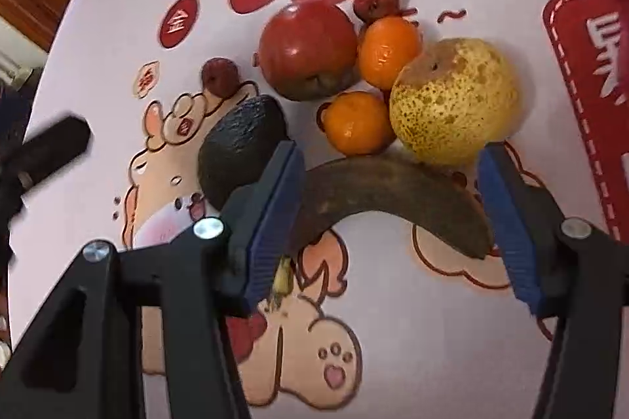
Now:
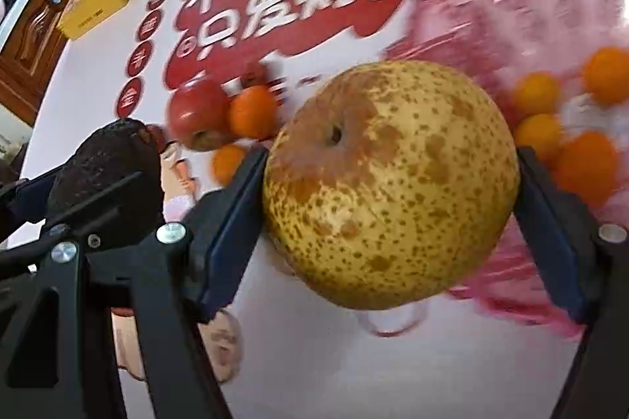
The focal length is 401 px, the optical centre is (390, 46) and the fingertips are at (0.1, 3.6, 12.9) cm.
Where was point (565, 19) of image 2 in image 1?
out of view
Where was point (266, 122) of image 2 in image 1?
[407, 62]
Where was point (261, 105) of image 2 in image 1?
[401, 39]
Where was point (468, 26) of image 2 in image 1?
out of view
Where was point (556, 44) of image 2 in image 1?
out of view
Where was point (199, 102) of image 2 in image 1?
[309, 35]
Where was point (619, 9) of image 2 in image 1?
out of view
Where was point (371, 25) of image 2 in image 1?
out of view
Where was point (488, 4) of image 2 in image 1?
out of view
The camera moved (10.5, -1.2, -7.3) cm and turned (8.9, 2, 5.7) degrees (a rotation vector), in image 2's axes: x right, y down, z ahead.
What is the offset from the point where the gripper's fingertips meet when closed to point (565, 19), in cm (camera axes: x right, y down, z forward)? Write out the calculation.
Same point in image 1: out of view, so can't triangulate
Depth by eye ≈ 28.1 cm
Right of the camera ≈ 13.1 cm
Down from the camera ≈ -2.0 cm
Offset = (right, down, depth) − fingertips = (13.1, -2.0, 28.1) − (0.1, 3.6, 12.9) = (13.0, -5.6, 15.2) cm
Is that point where the fingertips would close? no
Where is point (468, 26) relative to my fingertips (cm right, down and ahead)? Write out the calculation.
Same point in image 1: out of view, so can't triangulate
Depth by eye ≈ 27.8 cm
Right of the camera = (x − centre x) × depth ÷ focal length = (468 − 390) × 27.8 ÷ 401 = 5.4 cm
Down from the camera = (y − centre y) × depth ÷ focal length = (26 − 46) × 27.8 ÷ 401 = -1.4 cm
Offset = (right, down, depth) − fingertips = (5.4, -1.4, 27.8) − (0.1, 3.6, 12.9) = (5.3, -5.0, 14.9) cm
Is that point where the fingertips would close? no
